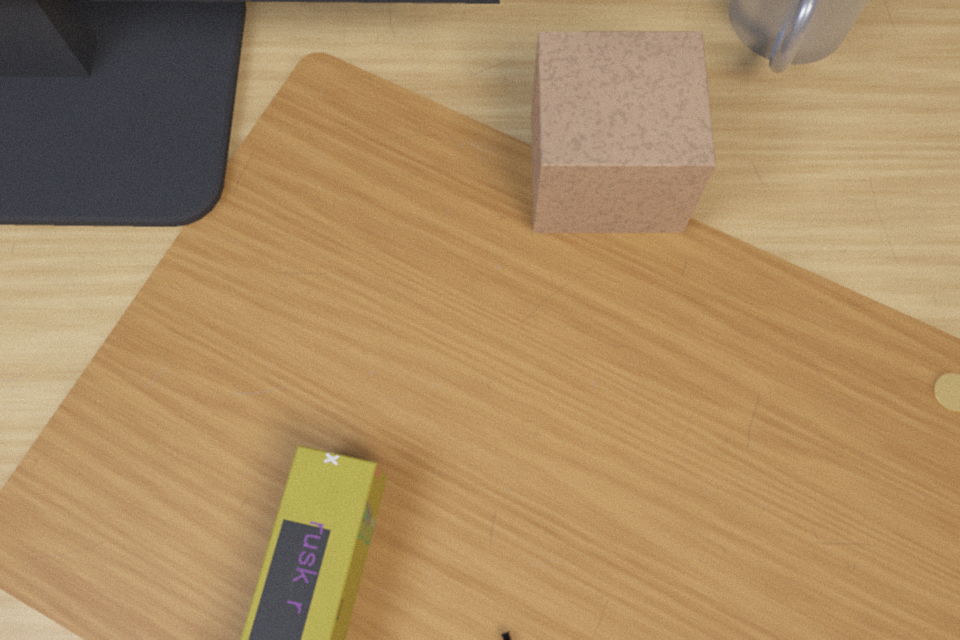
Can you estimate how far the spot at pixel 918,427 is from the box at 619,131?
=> 21.4 centimetres
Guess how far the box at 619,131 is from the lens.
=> 42.1 centimetres
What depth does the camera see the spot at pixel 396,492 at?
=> 44.1 centimetres
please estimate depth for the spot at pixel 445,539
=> 43.3 centimetres
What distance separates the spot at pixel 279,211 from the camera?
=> 49.3 centimetres
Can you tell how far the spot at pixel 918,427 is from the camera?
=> 45.0 centimetres
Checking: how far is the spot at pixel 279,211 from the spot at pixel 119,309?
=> 10.0 centimetres
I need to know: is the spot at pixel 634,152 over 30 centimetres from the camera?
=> yes
